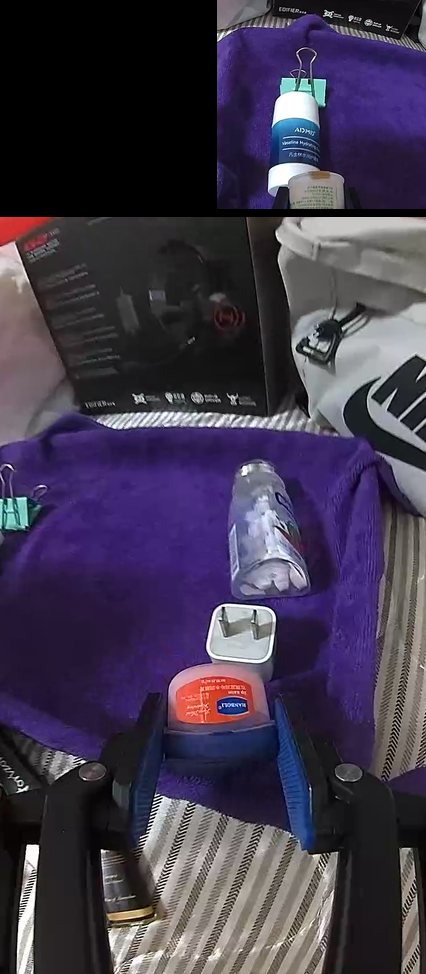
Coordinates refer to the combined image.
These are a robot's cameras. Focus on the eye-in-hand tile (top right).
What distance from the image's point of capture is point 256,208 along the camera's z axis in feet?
0.460

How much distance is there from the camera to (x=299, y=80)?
203 millimetres

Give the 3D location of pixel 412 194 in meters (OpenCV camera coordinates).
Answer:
(0.081, 0.076, 0.175)

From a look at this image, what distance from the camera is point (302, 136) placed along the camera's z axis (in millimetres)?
150

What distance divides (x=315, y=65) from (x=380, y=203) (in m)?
0.156

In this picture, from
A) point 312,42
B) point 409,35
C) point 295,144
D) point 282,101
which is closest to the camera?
point 295,144

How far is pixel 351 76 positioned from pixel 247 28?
12.5cm

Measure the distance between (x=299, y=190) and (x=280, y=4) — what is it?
0.908ft

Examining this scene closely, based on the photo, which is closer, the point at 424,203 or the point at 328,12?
the point at 424,203

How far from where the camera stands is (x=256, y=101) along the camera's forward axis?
0.200m

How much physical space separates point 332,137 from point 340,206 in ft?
0.328

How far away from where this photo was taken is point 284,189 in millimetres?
103

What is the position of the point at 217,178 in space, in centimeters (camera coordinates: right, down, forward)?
(-5.7, 3.9, 10.9)

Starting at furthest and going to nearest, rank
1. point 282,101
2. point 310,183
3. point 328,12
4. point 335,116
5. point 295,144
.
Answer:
point 328,12, point 335,116, point 282,101, point 295,144, point 310,183

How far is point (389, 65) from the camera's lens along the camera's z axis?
26.9cm

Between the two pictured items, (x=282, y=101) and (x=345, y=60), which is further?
(x=345, y=60)

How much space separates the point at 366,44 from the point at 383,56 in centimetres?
2.7

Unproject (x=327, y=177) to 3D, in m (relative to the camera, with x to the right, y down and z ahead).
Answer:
(0.003, 0.033, 0.100)

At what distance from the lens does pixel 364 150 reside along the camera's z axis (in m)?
0.193

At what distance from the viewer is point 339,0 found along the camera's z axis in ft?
0.980

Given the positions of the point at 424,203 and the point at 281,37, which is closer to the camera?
the point at 424,203

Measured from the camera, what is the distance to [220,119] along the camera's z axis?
14.6 centimetres

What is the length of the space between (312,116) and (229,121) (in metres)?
0.061
